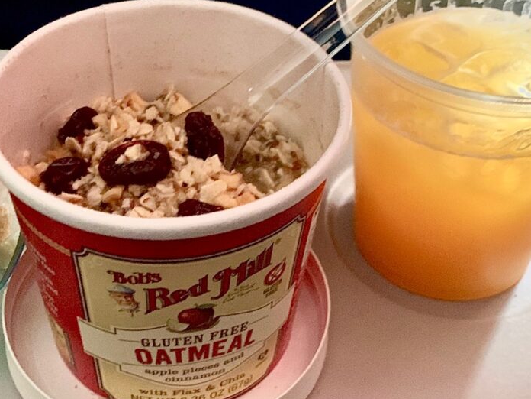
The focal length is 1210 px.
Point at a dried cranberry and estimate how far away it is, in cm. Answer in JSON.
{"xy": [136, 167], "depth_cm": 33.5}
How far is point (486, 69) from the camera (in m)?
0.372
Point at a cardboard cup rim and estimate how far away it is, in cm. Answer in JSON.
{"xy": [175, 223], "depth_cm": 28.9}
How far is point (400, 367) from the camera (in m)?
0.373
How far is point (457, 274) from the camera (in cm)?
38.4
